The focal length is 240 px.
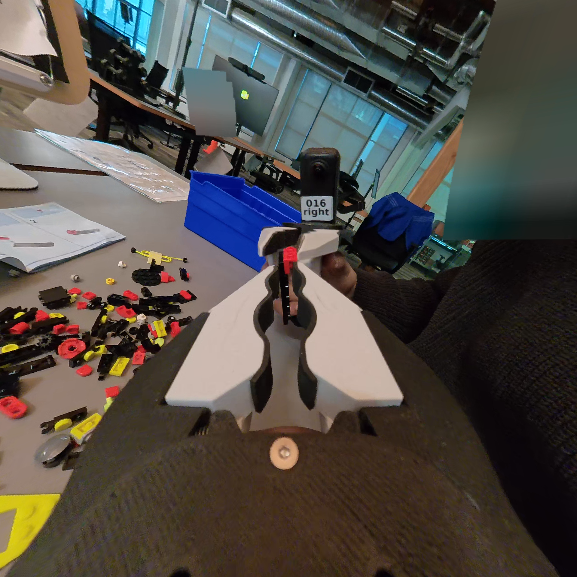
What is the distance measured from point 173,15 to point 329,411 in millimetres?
7692

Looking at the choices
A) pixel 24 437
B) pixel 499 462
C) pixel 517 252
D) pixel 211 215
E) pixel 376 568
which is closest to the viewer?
pixel 376 568

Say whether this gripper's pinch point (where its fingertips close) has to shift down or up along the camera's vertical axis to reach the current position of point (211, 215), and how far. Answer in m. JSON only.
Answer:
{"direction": "up", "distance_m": 0.117}

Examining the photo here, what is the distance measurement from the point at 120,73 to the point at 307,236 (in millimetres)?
2533

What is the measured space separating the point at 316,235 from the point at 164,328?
0.564 feet

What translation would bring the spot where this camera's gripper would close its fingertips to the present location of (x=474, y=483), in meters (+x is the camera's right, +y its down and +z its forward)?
(0.038, 0.054, -0.103)

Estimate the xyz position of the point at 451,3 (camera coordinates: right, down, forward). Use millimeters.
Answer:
(1915, -3352, 2844)

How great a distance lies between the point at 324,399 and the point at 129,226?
425mm

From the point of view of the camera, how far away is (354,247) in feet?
8.516

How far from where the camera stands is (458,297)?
0.842 feet

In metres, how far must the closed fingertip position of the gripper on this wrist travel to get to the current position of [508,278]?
0.211

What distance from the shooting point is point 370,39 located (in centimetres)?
363.3

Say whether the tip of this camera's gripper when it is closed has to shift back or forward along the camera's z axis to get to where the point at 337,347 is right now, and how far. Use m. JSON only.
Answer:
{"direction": "back", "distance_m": 0.073}

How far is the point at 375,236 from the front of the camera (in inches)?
98.55

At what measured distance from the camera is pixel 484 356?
0.201 m

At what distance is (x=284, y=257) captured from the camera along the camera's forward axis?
147 mm

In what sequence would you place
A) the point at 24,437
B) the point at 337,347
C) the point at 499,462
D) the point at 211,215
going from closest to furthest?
the point at 337,347
the point at 24,437
the point at 499,462
the point at 211,215

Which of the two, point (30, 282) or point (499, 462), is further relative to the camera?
point (30, 282)

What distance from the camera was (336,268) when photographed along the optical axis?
280 mm

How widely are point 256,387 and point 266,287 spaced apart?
0.162 ft

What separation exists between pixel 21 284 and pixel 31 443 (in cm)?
15.1

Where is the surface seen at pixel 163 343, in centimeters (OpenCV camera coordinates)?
(-12.3, 5.4, 23.9)

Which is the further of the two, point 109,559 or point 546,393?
point 546,393

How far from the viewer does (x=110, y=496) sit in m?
0.044

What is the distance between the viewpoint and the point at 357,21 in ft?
11.427

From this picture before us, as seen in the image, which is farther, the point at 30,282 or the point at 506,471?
the point at 30,282

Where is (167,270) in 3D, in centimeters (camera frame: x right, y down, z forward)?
(-16.8, -2.4, 33.5)
